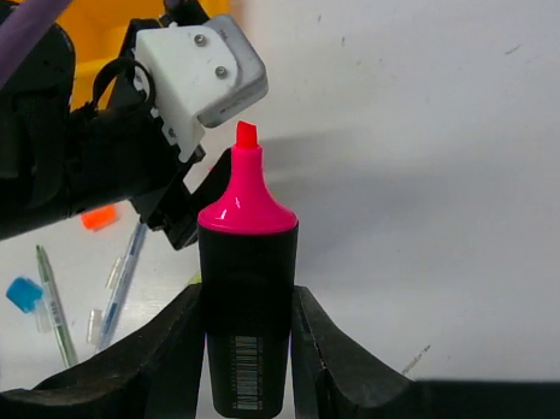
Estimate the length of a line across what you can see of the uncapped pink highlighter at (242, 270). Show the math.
True size: about 2.6 cm
Endpoints: (201, 270), (294, 270)
Size in the image = 294 - 201 = 93 px
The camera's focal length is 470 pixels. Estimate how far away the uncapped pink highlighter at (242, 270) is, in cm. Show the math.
Distance from the camera = focal length * true size / size in the image = 470 * 2.6 / 93 = 13.1 cm
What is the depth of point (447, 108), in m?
0.406
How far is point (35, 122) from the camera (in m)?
0.192
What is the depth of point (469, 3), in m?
0.421
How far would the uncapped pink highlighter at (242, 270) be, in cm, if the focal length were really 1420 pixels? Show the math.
Distance from the camera = focal length * true size / size in the image = 1420 * 2.6 / 93 = 39.7 cm
